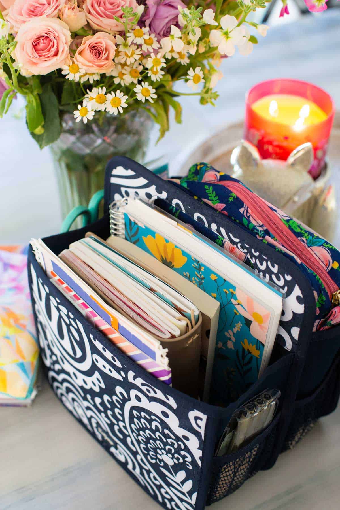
the surface at x=178, y=276 z-depth = 29.0 in
the purple striped notebook at x=114, y=333 vs the pink glass candle holder at x=287, y=132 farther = the pink glass candle holder
Euclidean the pink glass candle holder at x=287, y=132–the purple striped notebook at x=114, y=333 = 15.8 in
estimated 3D distance, the surface at x=255, y=295 to the teal floral notebook at x=231, y=297 = 1.4 in
